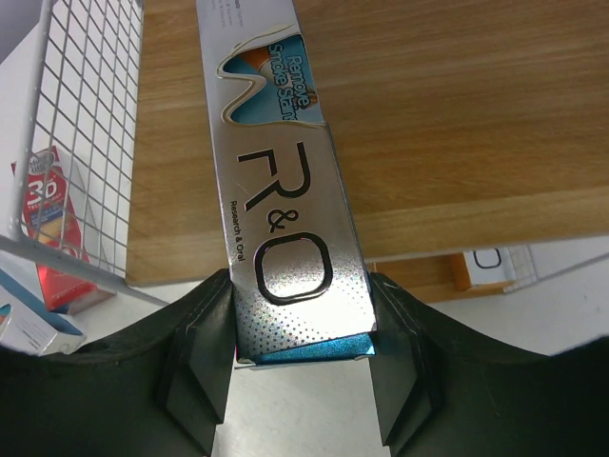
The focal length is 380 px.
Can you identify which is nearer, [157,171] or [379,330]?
[379,330]

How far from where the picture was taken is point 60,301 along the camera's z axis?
38.4cm

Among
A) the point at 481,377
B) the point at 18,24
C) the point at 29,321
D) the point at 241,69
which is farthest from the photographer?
the point at 18,24

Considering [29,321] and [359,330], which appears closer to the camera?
[359,330]

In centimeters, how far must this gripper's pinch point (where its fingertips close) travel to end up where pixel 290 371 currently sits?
27.4

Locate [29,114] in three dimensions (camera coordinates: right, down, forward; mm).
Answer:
(-95, -39, 129)

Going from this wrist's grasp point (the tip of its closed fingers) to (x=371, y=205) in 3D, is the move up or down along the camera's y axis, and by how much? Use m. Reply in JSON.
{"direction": "up", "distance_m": 0.029}

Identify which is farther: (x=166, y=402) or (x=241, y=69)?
(x=241, y=69)

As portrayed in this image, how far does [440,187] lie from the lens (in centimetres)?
17.9

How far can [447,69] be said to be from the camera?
0.201 meters

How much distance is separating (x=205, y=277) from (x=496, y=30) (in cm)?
20.6

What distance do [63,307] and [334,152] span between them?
378mm

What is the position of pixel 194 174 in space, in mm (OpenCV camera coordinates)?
(-54, -26, 188)

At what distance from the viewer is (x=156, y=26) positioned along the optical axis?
227 millimetres

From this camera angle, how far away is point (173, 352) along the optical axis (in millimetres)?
78

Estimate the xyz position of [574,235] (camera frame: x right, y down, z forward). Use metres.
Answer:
(0.125, 0.004, 0.170)

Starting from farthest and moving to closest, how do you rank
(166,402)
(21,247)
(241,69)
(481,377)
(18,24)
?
(18,24), (241,69), (21,247), (166,402), (481,377)

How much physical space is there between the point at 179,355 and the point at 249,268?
0.051m

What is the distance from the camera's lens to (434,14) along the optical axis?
214mm

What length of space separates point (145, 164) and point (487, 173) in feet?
0.563

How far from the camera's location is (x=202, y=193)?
18.4 cm

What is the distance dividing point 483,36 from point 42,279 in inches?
17.71

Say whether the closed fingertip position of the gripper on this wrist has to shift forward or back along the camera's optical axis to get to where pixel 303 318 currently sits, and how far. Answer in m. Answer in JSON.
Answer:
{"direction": "back", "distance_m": 0.027}

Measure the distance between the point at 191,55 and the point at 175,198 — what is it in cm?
9.0

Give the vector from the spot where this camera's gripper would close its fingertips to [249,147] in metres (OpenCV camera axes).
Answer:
(-0.018, -0.051, 0.001)

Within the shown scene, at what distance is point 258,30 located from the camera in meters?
0.175

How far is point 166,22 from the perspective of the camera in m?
0.226
